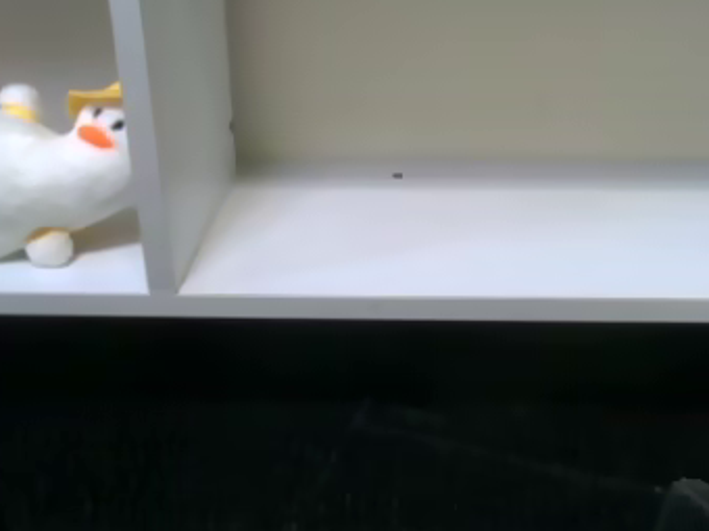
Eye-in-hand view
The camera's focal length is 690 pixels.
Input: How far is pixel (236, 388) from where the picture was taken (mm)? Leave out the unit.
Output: 384
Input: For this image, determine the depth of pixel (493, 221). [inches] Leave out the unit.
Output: 15
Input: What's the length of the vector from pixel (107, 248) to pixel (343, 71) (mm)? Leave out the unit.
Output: 195
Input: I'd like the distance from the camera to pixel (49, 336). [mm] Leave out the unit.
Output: 430
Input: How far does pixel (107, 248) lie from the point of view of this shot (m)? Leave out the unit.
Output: 0.35
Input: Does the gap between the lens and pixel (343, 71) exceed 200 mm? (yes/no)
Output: Yes.
